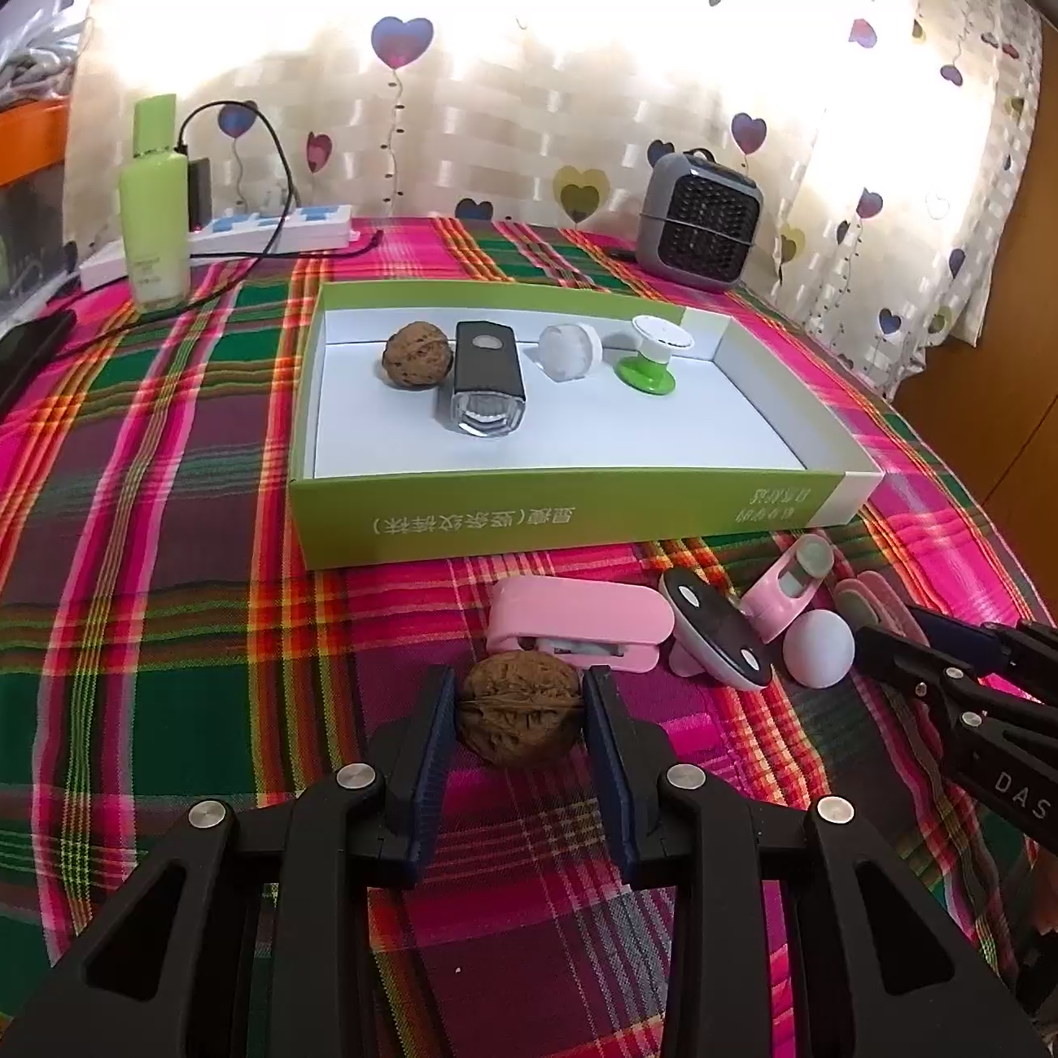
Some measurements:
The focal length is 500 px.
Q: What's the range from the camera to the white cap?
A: About 8.7 inches
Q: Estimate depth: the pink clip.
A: About 5.8 inches
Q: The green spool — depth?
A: About 9.3 inches
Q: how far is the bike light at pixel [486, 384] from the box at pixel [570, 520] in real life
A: About 2.6 inches
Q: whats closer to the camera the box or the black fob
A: The black fob
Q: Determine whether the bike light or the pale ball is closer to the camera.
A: The pale ball
